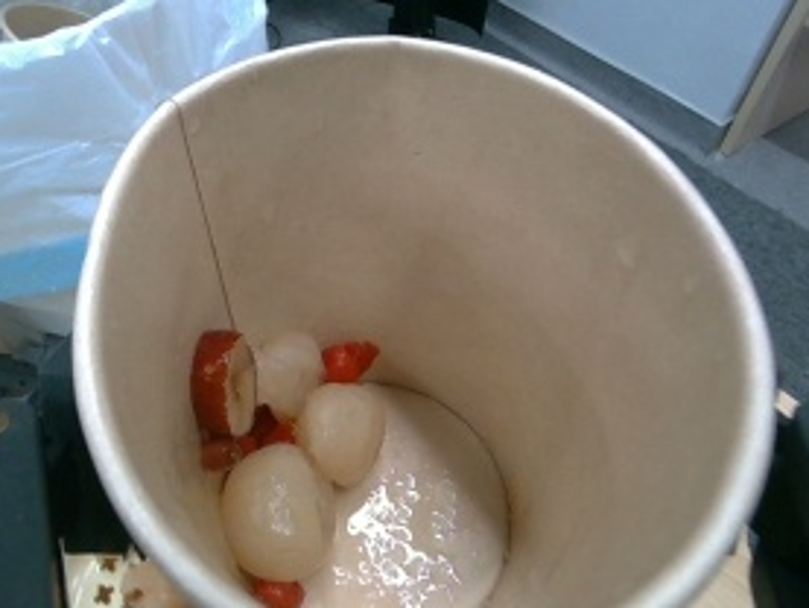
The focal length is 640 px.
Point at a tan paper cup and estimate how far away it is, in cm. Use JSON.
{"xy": [381, 188], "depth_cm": 12.2}
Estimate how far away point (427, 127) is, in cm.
10.7
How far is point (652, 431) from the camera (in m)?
0.084
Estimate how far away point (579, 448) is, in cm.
10.6
